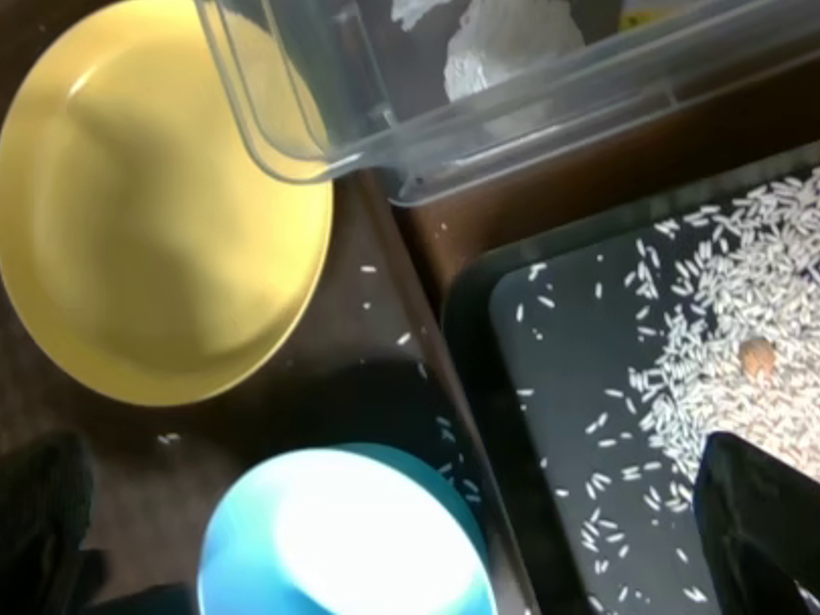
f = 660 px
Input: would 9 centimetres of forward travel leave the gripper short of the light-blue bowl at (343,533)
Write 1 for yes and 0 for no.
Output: 1
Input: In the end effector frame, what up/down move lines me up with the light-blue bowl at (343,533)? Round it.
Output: down: 16 centimetres
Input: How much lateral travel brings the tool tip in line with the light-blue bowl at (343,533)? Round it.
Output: left: 2 centimetres
